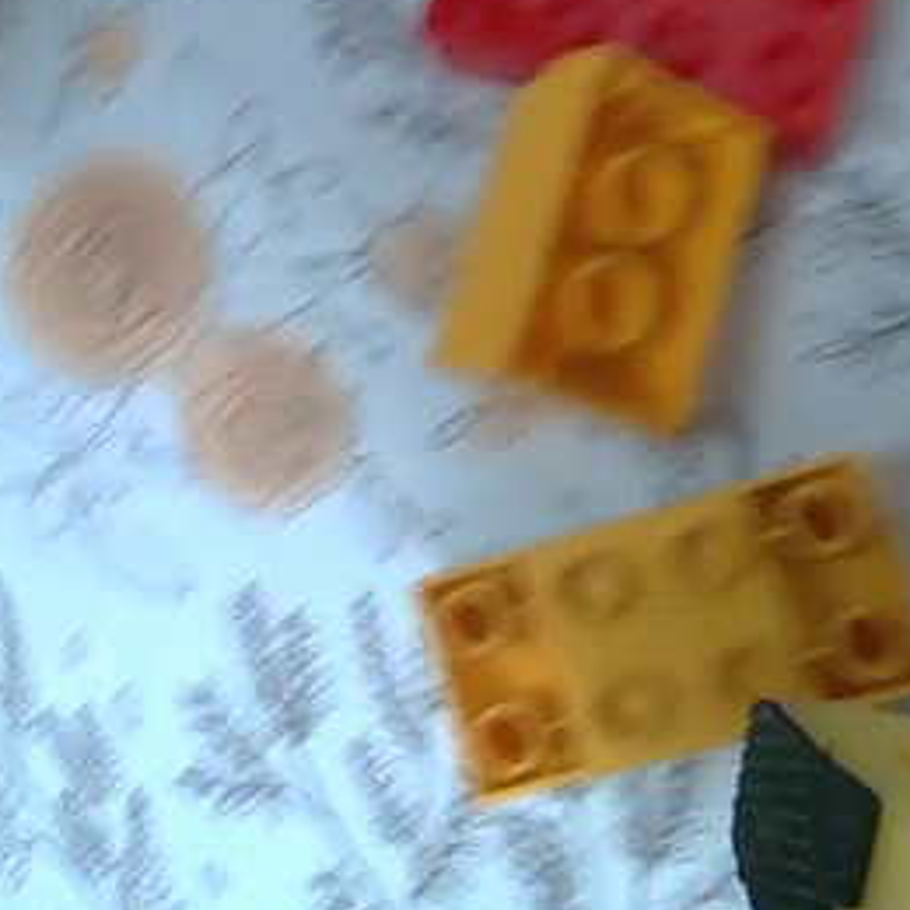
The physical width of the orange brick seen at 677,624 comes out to 3.1 centimeters.
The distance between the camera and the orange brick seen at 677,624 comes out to 18.1 centimeters.
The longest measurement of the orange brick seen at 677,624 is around 6.3 centimeters.
